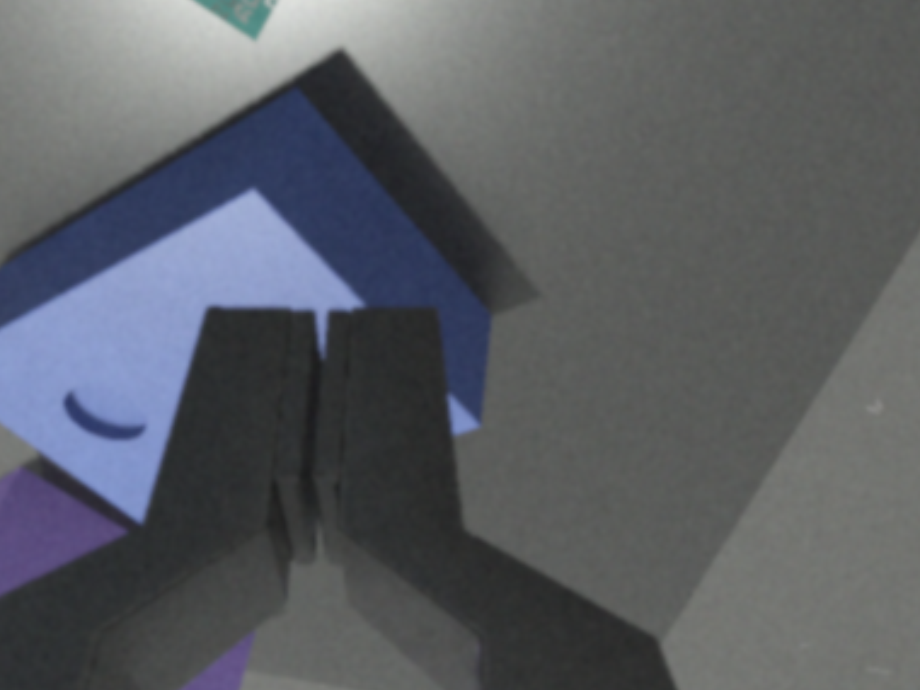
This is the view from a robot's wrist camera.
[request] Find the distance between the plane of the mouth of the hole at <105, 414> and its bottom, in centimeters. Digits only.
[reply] 0.6
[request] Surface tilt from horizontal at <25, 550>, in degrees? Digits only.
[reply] 90
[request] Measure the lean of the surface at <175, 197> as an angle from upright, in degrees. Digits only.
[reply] 0
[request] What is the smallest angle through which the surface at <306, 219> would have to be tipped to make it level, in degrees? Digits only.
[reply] 90
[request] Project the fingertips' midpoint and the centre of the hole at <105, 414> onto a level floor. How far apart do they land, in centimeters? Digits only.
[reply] 18.9
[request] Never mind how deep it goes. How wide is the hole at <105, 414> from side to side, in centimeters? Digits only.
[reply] 2.7
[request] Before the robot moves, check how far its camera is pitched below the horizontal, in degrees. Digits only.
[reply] 43
